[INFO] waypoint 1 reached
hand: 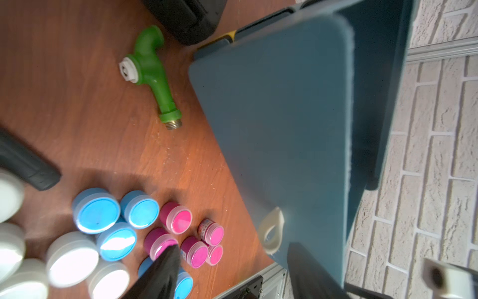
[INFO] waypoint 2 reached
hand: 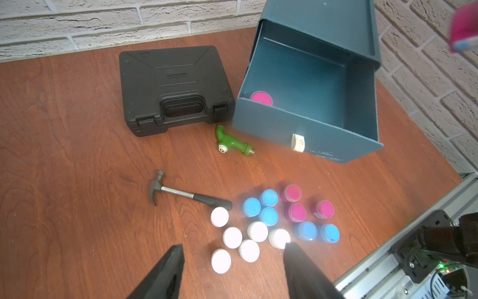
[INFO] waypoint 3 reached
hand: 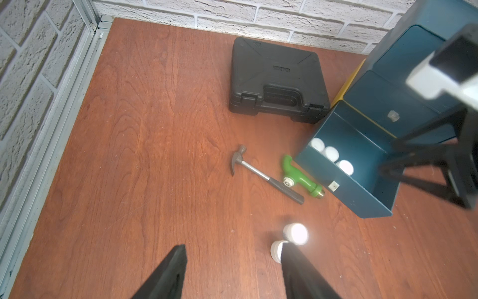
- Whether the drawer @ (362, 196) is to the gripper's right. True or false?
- true
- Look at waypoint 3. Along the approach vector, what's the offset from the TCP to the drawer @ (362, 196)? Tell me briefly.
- 185 mm in the pointing direction.
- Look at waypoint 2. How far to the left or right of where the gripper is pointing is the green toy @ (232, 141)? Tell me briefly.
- Best guess: 5 mm left.
